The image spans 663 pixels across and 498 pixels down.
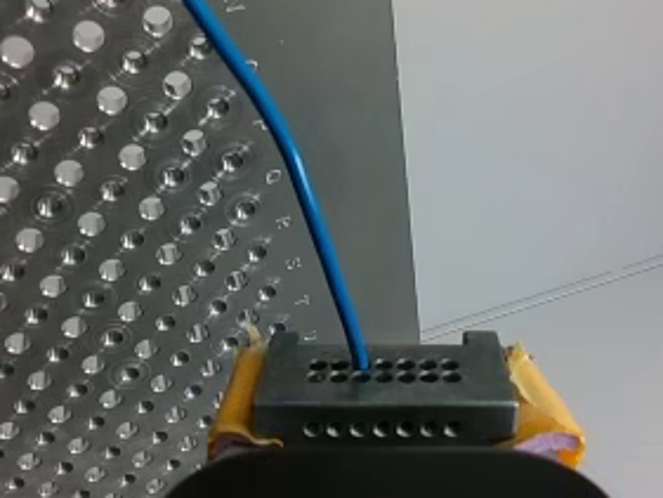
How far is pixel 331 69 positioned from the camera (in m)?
0.237

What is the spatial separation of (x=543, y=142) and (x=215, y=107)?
982 mm

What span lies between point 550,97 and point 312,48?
3.074 ft

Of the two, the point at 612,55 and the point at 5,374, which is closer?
the point at 5,374

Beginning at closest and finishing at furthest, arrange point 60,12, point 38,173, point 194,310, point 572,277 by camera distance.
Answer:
point 60,12 < point 38,173 < point 194,310 < point 572,277

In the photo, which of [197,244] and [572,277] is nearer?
[197,244]

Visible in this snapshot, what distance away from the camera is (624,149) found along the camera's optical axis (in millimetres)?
1184

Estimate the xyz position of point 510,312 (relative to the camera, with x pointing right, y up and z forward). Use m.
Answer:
(0.333, -0.118, 1.301)

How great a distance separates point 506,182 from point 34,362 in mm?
982

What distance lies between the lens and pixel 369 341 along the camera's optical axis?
12.34 inches

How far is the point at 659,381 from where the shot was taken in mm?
1107

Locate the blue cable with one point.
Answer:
(305, 206)

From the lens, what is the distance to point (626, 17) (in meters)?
1.051

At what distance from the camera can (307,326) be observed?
299mm

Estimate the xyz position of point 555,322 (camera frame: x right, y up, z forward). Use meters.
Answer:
(0.406, -0.132, 1.265)

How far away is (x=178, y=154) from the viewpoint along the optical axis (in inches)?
9.43

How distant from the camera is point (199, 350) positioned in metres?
0.289

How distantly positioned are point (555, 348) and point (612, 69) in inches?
18.41
